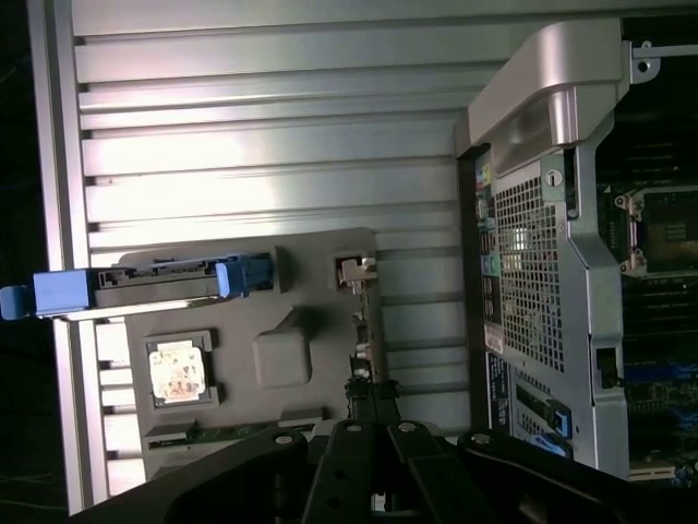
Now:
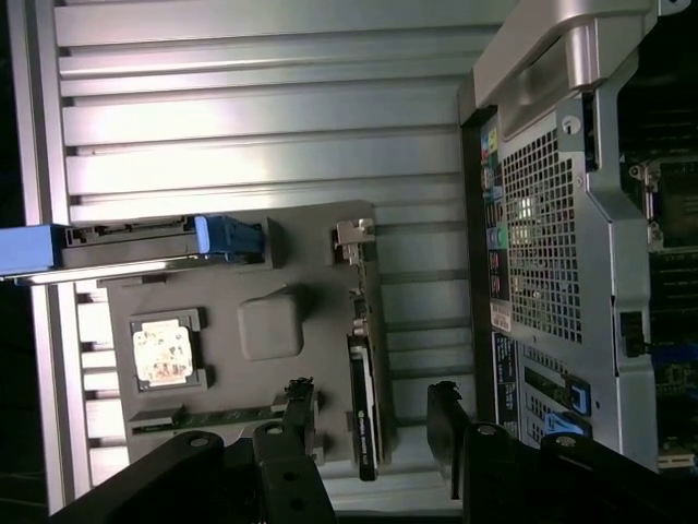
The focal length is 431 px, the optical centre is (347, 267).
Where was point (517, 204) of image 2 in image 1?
[508, 237]
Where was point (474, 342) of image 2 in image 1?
[470, 361]
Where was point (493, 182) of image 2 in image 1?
[487, 213]
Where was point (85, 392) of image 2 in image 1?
[103, 407]
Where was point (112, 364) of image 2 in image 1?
[129, 381]
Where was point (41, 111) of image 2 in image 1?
[62, 144]
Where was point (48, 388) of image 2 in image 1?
[68, 403]
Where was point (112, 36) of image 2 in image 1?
[129, 73]
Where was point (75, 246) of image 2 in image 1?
[107, 287]
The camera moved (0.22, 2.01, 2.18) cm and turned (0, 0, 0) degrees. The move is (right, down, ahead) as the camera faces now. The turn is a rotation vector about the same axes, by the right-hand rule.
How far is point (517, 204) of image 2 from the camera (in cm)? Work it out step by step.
Same point in image 1: (508, 237)
Lens distortion: small
Corrected for the turn = (508, 237) rotated by (0, 0, 0) degrees = (508, 237)
Shift in y = 237 - 204 = 33 px
Pixels from centre = 237 - 267 = -30 px
Depth = (focal length × move down - pixels from centre × move ahead) / shift = (431 × 2.01 - (-30) × 2.18) / 33 = (866.31 - (-65.4)) / 33 = 931.71 / 33 = 28.2 cm
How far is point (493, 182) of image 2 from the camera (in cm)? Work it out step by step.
Same point in image 1: (487, 213)
Lens distortion: small
Corrected for the turn = (487, 213) rotated by (0, 0, 0) degrees = (487, 213)
Shift in y = 213 - 182 = 31 px
Pixels from centre = 213 - 267 = -54 px
Depth = (focal length × move down - pixels from centre × move ahead) / shift = (431 × 2.01 - (-54) × 2.18) / 31 = (866.31 - (-117.72)) / 31 = 984.03 / 31 = 31.7 cm
